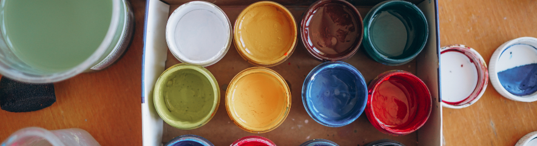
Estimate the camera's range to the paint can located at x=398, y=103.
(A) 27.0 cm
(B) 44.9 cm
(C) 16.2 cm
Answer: (C)
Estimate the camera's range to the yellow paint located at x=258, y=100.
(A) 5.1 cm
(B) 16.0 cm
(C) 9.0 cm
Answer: (B)
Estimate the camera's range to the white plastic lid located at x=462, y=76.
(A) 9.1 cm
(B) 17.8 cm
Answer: (B)
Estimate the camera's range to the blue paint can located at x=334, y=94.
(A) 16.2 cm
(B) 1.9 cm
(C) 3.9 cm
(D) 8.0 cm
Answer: (A)
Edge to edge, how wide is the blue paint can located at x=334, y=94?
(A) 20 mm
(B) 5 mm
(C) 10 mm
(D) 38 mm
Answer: (D)
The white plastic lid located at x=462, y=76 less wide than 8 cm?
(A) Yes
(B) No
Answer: (A)
